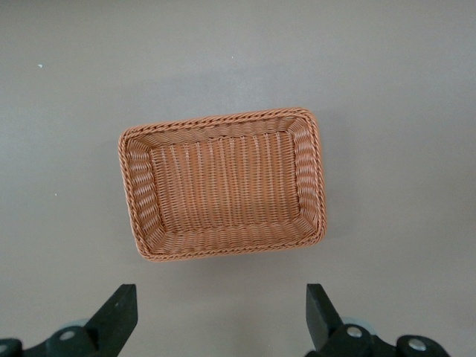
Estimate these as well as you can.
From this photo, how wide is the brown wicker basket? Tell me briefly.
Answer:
Around 0.242 metres, I'd say.
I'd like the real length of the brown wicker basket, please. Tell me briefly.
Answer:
Roughly 0.341 metres.
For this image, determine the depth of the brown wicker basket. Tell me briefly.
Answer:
About 0.556 metres.
